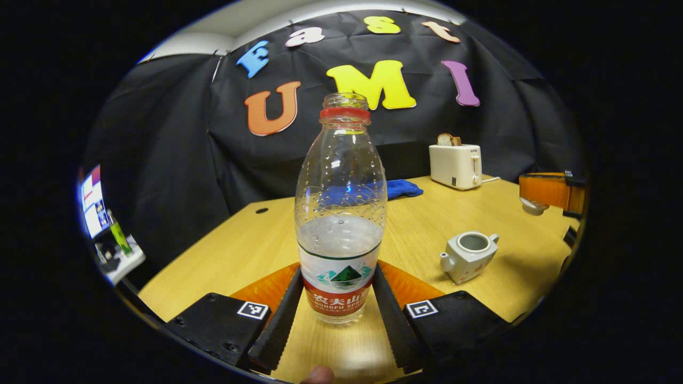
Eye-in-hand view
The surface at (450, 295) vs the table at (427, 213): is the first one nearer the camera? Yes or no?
Yes

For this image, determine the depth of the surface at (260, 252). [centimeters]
The surface at (260, 252) appears at a camera distance of 31.1 centimeters.

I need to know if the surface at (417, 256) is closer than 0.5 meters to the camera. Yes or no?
Yes

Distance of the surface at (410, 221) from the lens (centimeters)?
The camera is separated from the surface at (410, 221) by 34.7 centimeters.

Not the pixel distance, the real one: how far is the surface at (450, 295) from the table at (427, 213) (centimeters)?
distance from the surface at (450, 295) to the table at (427, 213) is roughly 33.1 centimeters

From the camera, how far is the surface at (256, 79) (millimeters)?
The range from the camera to the surface at (256, 79) is 607 millimeters.

